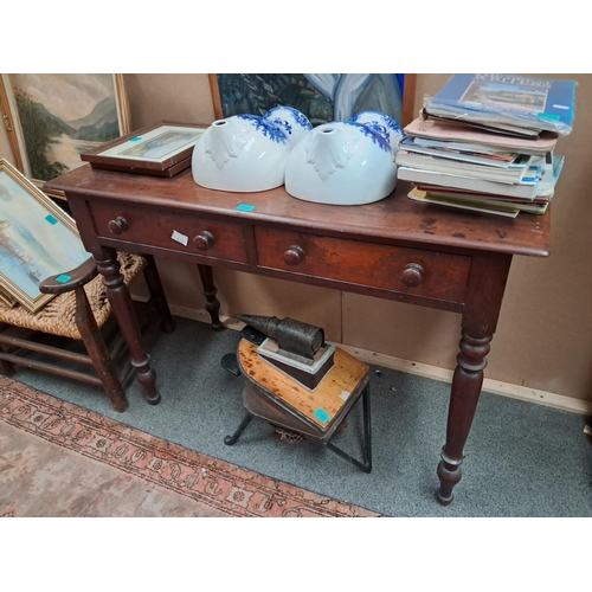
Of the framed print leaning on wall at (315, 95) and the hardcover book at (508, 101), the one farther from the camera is the framed print leaning on wall.
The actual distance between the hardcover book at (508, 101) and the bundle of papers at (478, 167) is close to 16cm.
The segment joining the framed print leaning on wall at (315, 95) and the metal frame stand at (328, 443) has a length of 92cm.
